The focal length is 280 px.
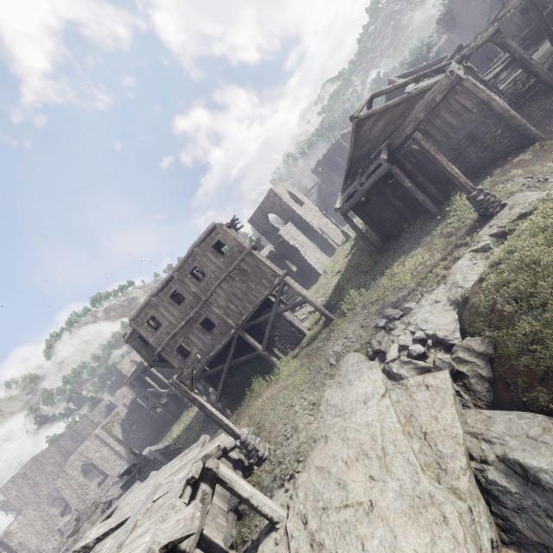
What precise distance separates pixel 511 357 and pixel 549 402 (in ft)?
4.06

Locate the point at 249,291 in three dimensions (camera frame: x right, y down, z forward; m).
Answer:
(-1.83, 1.02, 18.56)

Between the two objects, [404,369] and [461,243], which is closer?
[404,369]

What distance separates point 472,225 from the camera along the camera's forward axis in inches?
493

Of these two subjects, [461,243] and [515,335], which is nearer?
[515,335]

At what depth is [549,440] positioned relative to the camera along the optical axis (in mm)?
5262

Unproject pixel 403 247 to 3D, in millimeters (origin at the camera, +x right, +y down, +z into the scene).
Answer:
(8117, -1843, 17609)

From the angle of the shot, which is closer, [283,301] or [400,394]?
[400,394]

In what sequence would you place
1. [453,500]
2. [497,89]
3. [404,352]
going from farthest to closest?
[497,89] > [404,352] > [453,500]

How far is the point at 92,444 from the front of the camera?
39.9m

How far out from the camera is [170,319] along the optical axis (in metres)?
18.7

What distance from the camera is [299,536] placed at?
6629 mm

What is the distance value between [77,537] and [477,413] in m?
27.8

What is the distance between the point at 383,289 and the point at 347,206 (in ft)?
23.6

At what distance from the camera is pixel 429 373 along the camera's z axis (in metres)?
8.94

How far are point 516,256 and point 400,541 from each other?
25.4 feet

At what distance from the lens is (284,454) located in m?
9.88

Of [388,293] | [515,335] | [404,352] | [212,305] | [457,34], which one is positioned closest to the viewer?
[515,335]

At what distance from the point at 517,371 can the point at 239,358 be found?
15.0 m

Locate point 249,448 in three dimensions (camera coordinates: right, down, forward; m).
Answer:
(-1.06, 6.67, 10.76)

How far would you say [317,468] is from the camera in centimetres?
818

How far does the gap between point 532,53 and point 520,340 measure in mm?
19700

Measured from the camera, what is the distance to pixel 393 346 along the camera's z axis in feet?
35.9
